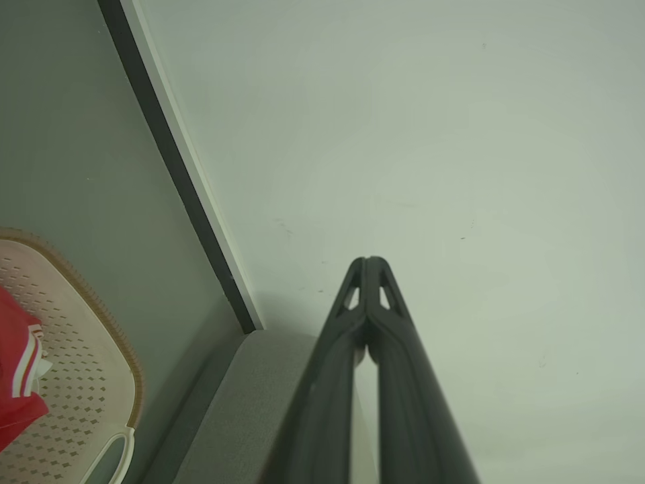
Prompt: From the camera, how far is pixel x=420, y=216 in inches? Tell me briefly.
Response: 25.1 in or so.

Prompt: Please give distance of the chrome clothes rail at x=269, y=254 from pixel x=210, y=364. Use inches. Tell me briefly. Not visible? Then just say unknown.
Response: unknown

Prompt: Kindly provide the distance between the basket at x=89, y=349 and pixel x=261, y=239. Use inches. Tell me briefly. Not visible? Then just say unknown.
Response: Straight line: 15.0 in.

